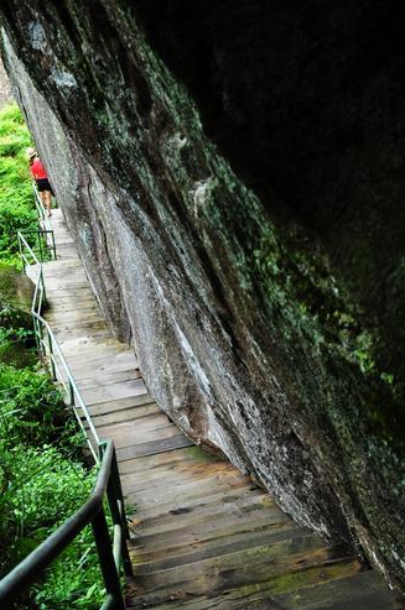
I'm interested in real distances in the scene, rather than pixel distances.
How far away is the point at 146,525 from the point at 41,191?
1160cm

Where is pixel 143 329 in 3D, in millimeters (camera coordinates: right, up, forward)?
(-805, -338, 8535)

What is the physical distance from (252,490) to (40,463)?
1951 mm

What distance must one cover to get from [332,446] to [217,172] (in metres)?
1.42

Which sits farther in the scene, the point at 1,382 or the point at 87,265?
the point at 87,265

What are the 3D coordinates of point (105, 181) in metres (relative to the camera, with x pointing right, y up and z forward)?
(-0.65, 0.84, 4.31)

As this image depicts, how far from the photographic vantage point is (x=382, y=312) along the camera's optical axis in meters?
2.10

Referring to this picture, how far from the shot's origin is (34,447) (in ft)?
22.7

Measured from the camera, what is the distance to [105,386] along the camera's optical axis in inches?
365

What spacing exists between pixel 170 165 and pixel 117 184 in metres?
1.21

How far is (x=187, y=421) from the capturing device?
7505mm

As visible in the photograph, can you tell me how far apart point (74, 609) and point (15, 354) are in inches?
287

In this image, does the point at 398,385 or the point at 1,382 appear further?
the point at 1,382

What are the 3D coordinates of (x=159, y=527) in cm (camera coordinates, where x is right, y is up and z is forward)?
(-37, -190, 531)

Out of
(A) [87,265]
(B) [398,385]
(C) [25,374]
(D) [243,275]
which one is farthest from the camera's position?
(A) [87,265]

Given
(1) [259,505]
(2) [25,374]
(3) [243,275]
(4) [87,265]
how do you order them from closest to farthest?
(3) [243,275] → (1) [259,505] → (2) [25,374] → (4) [87,265]

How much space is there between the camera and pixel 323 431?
2987mm

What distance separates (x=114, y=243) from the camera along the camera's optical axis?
9.38m

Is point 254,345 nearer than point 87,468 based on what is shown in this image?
Yes

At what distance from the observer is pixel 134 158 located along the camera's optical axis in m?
3.13

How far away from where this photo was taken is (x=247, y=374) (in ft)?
13.6

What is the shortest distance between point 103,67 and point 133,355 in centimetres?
775

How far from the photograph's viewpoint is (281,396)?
3.52 m
